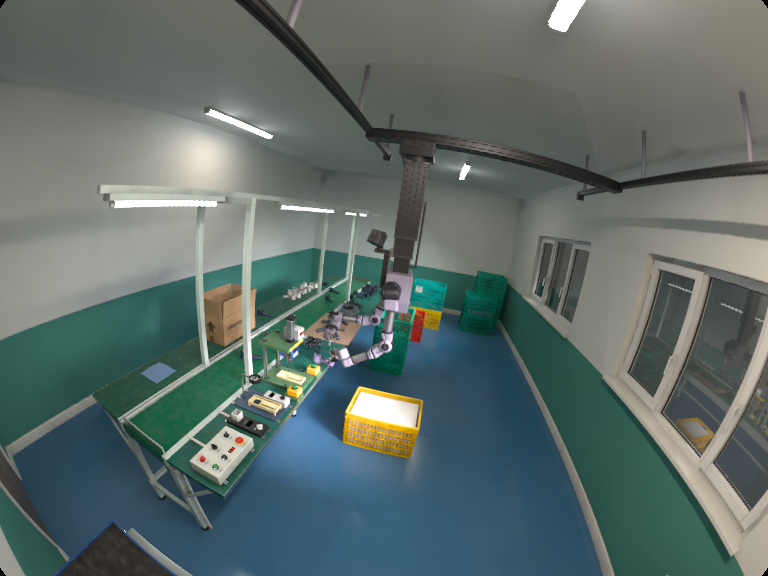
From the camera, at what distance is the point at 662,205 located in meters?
1.357

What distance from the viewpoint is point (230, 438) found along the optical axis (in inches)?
43.24

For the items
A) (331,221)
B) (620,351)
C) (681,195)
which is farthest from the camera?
(331,221)

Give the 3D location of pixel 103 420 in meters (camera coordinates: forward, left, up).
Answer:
(1.486, 2.531, -1.196)

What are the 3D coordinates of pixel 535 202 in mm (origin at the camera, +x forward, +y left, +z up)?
(4574, -2767, 1562)

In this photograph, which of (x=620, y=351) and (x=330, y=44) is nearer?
(x=330, y=44)

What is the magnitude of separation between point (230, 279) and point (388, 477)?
338.1 cm

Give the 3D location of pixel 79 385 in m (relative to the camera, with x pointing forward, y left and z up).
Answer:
(1.445, 2.814, -0.901)

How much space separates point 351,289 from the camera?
4251 mm

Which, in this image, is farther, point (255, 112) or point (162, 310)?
point (162, 310)

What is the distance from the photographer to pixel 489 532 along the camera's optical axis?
1387 millimetres

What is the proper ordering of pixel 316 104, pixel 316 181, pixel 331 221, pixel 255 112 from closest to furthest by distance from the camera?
pixel 316 104, pixel 255 112, pixel 316 181, pixel 331 221

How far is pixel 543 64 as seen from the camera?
37.15 inches

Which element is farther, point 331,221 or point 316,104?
point 331,221

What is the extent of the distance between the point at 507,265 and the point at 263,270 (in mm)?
4909

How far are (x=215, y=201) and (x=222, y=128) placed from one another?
93.23 inches

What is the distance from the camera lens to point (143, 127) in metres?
1.746

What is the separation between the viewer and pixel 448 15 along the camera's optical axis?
0.782 meters

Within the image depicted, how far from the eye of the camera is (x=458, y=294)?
20.219 feet

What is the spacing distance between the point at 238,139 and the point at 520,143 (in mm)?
3473

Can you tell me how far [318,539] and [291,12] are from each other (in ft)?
8.347

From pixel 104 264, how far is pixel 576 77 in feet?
12.198

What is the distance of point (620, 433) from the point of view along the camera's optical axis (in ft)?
4.706
